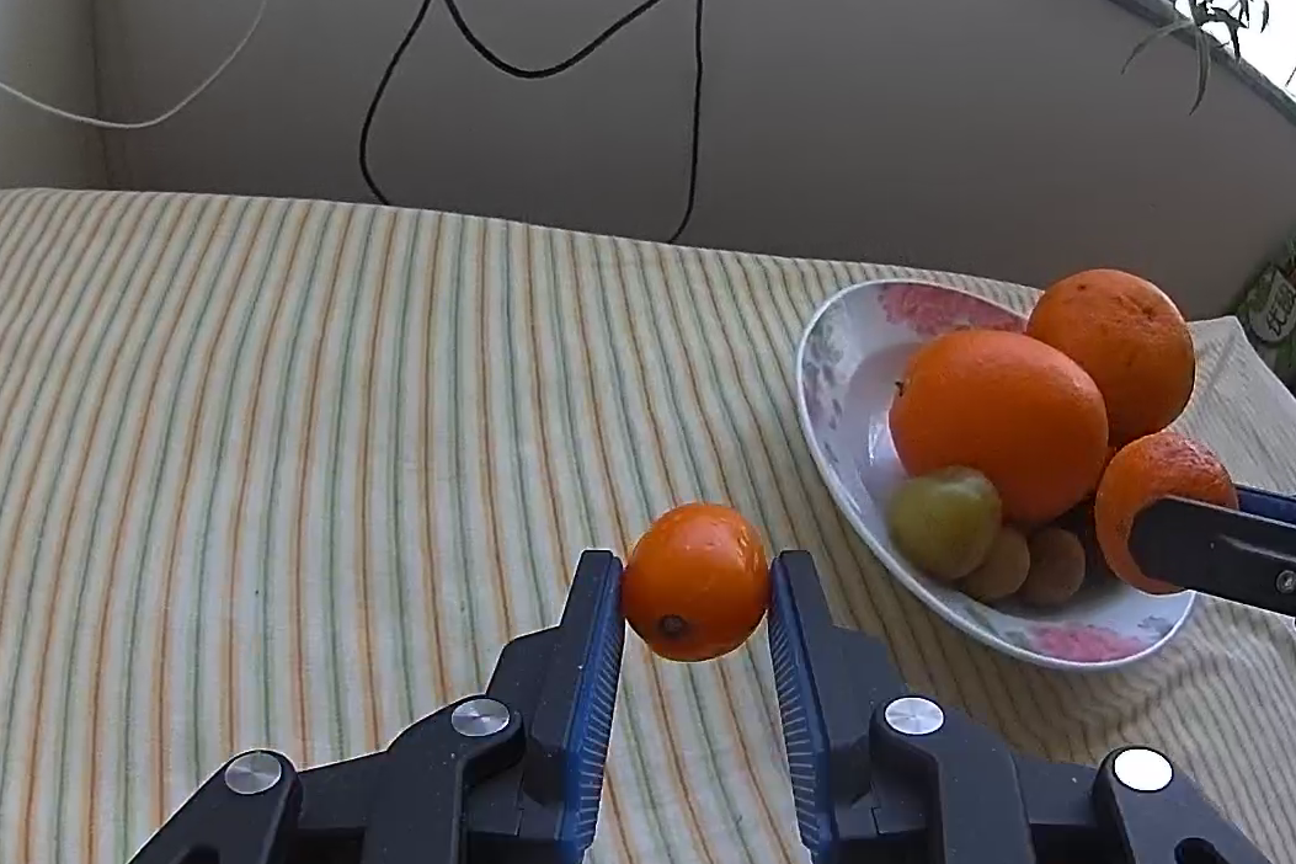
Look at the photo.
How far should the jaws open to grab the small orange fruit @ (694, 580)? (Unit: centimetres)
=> around 2.2cm
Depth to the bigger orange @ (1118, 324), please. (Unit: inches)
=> around 9.6in
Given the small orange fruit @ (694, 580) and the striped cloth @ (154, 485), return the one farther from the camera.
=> the striped cloth
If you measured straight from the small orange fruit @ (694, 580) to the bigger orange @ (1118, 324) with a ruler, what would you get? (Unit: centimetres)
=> around 20.9cm
